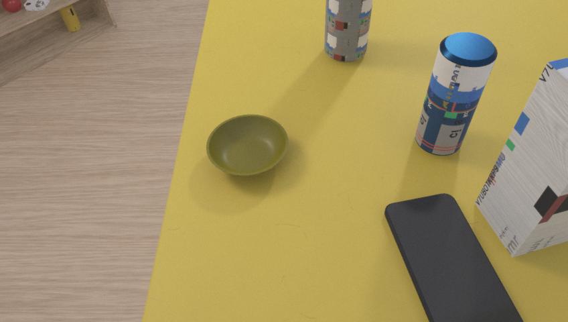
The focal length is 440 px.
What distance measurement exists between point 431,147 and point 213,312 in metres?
0.294

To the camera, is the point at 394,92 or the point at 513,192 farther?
the point at 394,92

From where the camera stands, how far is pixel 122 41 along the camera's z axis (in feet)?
6.957

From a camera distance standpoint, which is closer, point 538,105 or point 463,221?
point 538,105

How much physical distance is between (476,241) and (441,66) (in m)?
0.173

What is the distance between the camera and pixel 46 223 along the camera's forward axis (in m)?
1.456

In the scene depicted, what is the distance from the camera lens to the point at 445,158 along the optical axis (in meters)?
0.500

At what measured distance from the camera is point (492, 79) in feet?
1.918

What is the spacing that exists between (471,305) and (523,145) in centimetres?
14.5

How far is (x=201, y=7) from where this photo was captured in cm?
229.4

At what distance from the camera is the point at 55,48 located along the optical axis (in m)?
2.077

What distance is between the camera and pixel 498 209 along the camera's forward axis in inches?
16.59

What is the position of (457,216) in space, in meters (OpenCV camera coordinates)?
(0.176, 0.056, 0.440)

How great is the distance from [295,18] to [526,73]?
1.135 feet

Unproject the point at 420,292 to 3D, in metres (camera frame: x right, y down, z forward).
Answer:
(0.123, 0.118, 0.391)

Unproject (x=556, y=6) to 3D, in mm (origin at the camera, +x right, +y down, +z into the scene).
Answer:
(433, -245, 691)

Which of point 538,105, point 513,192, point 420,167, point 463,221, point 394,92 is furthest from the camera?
point 394,92

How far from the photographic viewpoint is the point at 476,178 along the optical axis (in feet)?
1.574

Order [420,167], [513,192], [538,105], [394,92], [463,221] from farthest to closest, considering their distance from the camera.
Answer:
[394,92] → [420,167] → [463,221] → [513,192] → [538,105]

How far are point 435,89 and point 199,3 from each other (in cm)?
211.0

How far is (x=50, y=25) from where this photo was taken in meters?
2.147

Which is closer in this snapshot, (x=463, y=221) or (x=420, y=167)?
(x=463, y=221)

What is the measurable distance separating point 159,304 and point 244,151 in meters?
0.193
